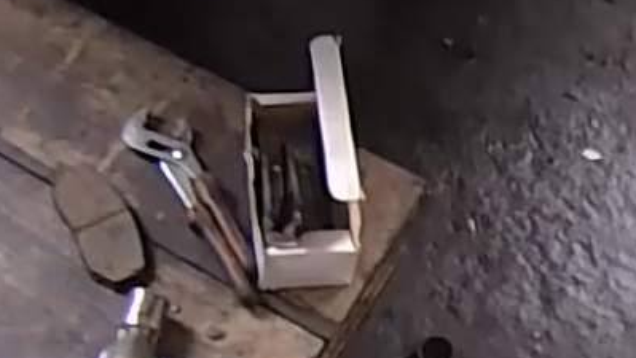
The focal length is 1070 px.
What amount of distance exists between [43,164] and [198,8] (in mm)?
594

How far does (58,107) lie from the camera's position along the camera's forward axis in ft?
3.35

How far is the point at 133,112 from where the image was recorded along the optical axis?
3.354 feet

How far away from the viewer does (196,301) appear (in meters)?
0.92

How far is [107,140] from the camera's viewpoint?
100.1 centimetres

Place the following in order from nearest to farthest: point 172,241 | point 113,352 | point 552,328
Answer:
point 113,352, point 172,241, point 552,328

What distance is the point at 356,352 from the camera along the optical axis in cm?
124.3

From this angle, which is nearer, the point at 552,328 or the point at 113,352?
the point at 113,352

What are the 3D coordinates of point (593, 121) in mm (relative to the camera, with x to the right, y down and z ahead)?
(375, -78, 1466)

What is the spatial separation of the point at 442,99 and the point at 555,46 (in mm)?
203

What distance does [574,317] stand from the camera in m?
1.30

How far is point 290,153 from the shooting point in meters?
0.95

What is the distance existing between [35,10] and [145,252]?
30.5cm

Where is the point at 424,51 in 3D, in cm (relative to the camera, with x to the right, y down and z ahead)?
(14.8, -17.7, 148.9)

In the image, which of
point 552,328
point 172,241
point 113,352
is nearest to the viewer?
point 113,352

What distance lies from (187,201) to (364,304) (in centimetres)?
19.3

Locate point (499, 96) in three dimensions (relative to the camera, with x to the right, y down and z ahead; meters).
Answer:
(0.249, -0.114, 1.476)

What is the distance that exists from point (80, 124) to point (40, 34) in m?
0.12

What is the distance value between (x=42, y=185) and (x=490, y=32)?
0.77m

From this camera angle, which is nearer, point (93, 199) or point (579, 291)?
point (93, 199)

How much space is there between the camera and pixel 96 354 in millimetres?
876

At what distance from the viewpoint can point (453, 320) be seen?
1286 mm

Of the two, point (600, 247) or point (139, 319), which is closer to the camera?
point (139, 319)
